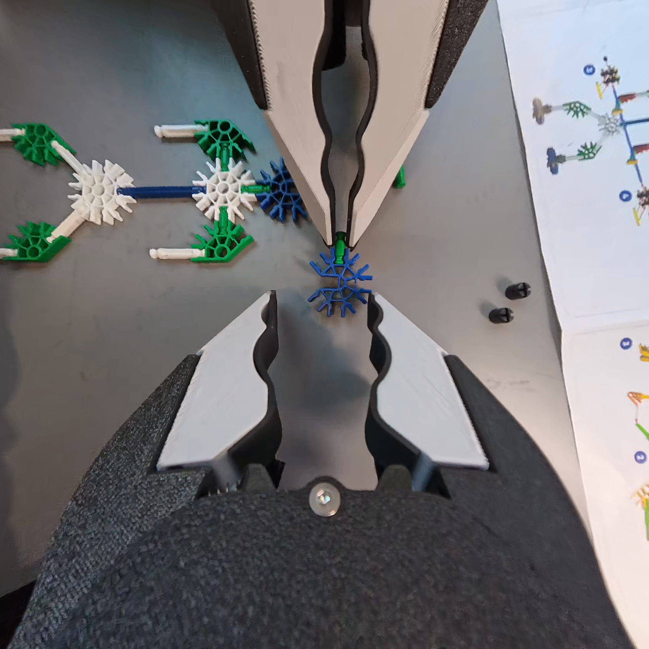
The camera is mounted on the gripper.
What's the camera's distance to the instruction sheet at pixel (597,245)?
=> 15.6 cm
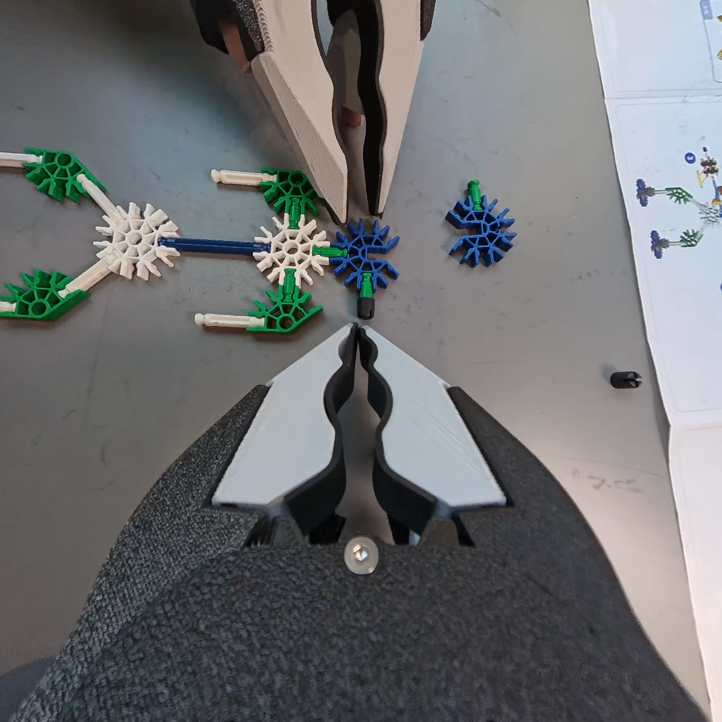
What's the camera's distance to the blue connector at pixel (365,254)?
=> 15.4 cm
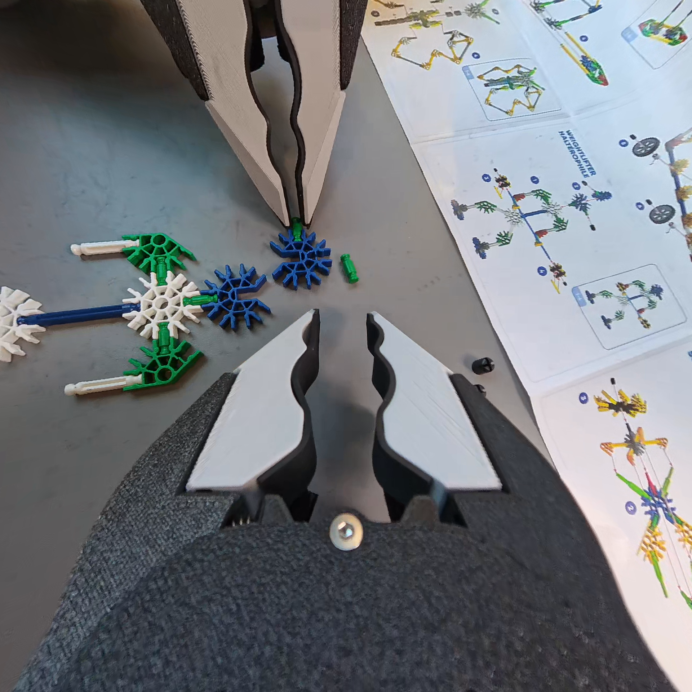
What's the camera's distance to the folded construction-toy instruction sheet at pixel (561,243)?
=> 20.2 cm
